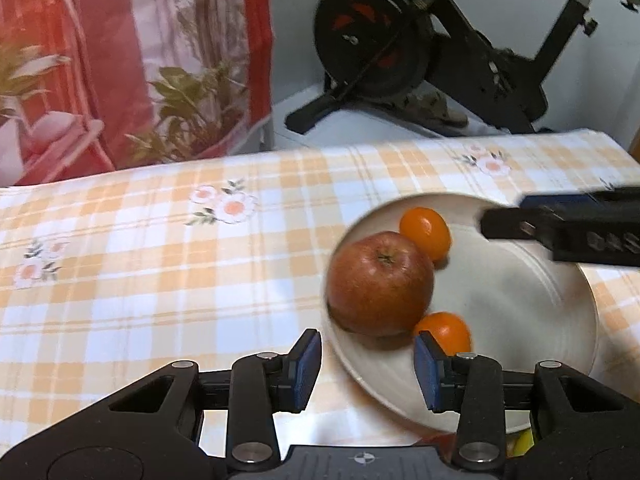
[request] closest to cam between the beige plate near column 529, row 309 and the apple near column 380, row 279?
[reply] The apple.
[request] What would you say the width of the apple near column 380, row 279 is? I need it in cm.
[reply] 6.3 cm.
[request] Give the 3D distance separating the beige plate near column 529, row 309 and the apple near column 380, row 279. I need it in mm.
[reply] 132 mm.
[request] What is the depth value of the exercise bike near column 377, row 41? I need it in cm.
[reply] 114.4 cm.
